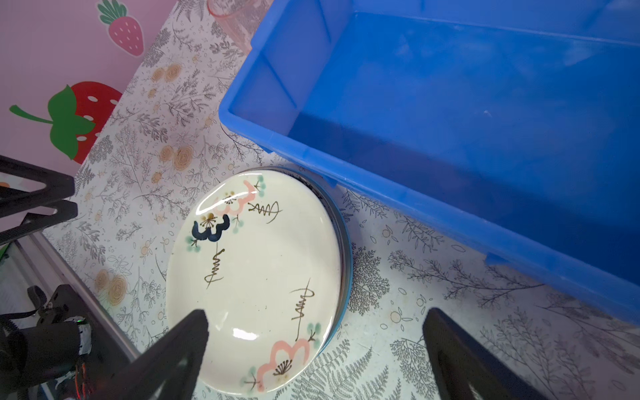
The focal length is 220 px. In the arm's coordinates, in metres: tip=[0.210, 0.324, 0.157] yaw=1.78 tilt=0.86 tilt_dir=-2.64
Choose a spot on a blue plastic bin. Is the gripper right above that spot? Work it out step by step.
Blue plastic bin: at (465, 109)
Spot straight below the gripper: (359, 298)
Offset right in the picture ≈ 0.123 m
Offset up in the picture ≈ 0.169 m
Picture right, in the arm's axes = (cos(yaw), sin(yaw)) = (cos(1.78), sin(1.78)) = (-0.208, 0.978)
Picture up, in the arm's axes = (-sin(yaw), cos(yaw)) = (-0.978, -0.208)
Move = offset right × picture right + offset up × picture up = 0.123 × (-0.208, 0.978) + 0.169 × (-0.978, -0.208) = (-0.191, 0.085) m
New position = tip + move = (0.210, 0.324) + (-0.191, 0.085) = (0.019, 0.409) m
Length of the move = √((-0.191)² + 0.085²) = 0.209 m
Lined up (within 0.02 m)? 0.209 ≥ 0.02, so no
